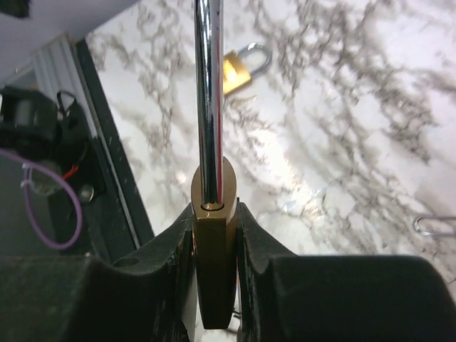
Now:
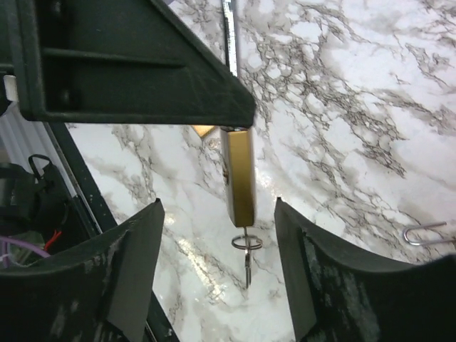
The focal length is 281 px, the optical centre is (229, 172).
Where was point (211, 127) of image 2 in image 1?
[237, 86]
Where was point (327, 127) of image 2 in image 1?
[356, 102]
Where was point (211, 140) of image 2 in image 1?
[234, 98]
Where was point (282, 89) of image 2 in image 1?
[316, 56]
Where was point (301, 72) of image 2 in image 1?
[340, 41]
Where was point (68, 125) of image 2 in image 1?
[97, 67]
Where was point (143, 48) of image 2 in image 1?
moved
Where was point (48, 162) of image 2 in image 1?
[73, 99]
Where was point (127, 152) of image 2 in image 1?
[150, 101]
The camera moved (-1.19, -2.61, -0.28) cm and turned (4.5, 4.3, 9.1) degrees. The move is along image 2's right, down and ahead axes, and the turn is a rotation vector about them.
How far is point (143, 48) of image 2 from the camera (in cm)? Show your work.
Same point in image 1: it moved, so can't triangulate
Depth: about 10.7 cm
